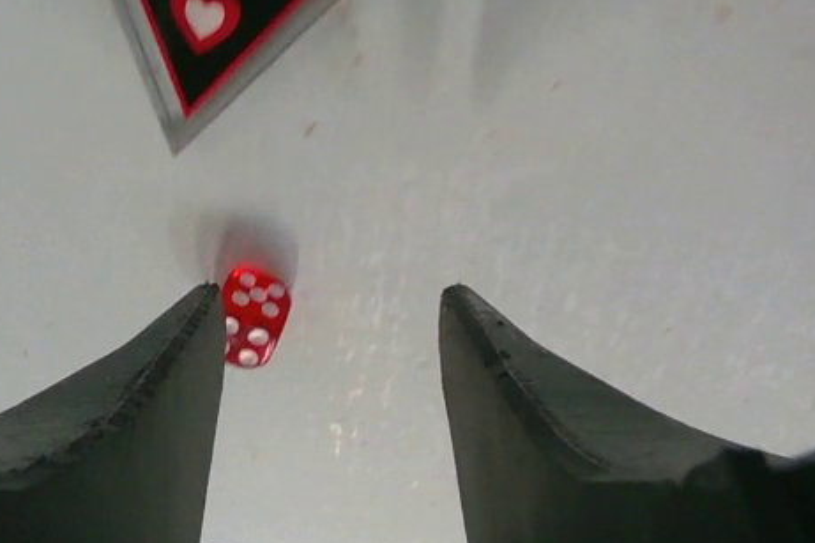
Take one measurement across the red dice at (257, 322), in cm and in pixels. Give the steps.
Physical size ≈ 2.5 cm
Opposite edges: (257, 267), (257, 367)
Apparent size = 367 - 267 = 100 px
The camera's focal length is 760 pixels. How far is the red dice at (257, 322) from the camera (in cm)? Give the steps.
Depth = focal length * physical size / apparent size = 760 * 2.5 / 100 = 19.0 cm
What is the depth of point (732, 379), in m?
0.193
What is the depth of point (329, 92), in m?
0.168
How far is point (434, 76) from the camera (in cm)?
16.3
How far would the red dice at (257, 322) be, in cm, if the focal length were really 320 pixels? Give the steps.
Depth = focal length * physical size / apparent size = 320 * 2.5 / 100 = 8.0 cm
